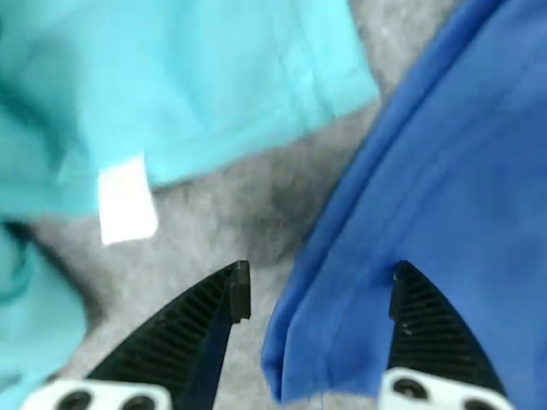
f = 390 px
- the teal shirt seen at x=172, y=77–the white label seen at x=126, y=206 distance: 0.03 m
